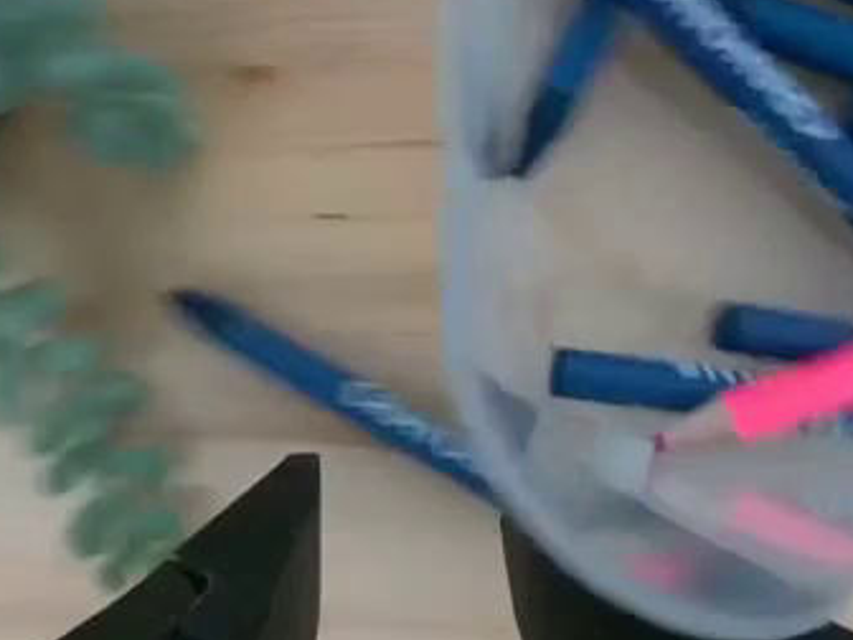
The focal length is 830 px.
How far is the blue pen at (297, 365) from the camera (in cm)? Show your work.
Actual size ≈ 6.5 cm
Edge pixels: (174, 292), (482, 475)
Apparent size = √((482 - 174)² + (475 - 292)²) = 358 px
Depth = focal length × actual size / apparent size = 830 × 6.5 / 358 = 15.1 cm
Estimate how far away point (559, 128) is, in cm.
13.8
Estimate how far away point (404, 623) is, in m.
0.150
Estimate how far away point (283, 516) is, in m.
0.085
